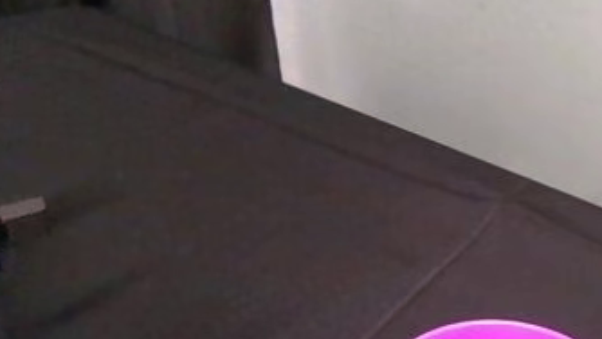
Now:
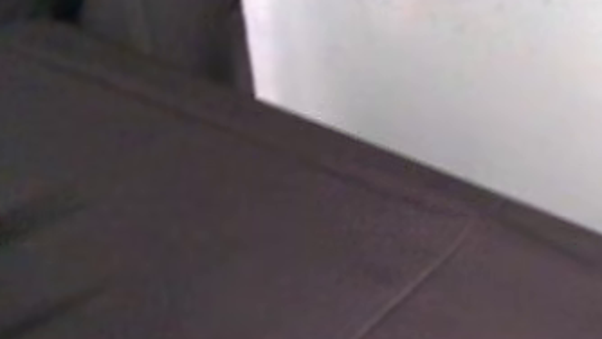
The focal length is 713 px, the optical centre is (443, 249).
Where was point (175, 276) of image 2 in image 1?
[211, 262]
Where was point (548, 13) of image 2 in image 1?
out of view
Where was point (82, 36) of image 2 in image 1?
[112, 23]
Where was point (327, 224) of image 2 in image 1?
[354, 209]
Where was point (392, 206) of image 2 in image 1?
[417, 190]
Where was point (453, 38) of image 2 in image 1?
[475, 16]
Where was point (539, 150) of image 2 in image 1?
[562, 127]
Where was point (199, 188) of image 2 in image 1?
[230, 174]
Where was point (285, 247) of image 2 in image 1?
[315, 232]
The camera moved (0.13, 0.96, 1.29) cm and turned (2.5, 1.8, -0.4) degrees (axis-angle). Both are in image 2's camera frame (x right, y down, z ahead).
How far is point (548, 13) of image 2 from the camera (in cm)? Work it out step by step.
In image 1: out of view, so can't triangulate
Estimated depth ~ 70.4 cm
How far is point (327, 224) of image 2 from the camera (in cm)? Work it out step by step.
In image 1: (354, 209)
Lens distortion: small
Without the rotation = (354, 209) rotated by (-2.5, -1.8, 0.4) degrees = (331, 239)
Disparity in y = 239 - 224 = 15 px
Pixels from centre = 239 - 249 = -10 px
Depth = (focal length * move down - pixels from centre * move ahead) / disparity = (713 * 0.96 - (-10) * 1.29) / 15 = (684.48 - (-12.9)) / 15 = 697.38 / 15 = 46.5 cm
